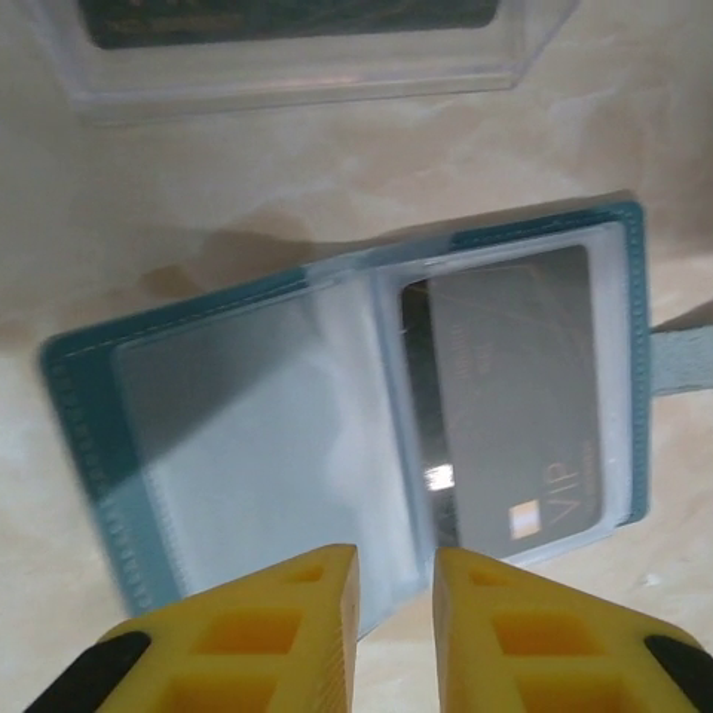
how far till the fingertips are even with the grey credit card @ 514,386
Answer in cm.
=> 7.0 cm
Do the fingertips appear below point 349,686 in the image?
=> no
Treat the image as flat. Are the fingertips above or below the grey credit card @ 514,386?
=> below
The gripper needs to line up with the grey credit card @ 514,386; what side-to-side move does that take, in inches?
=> right: 1.2 in
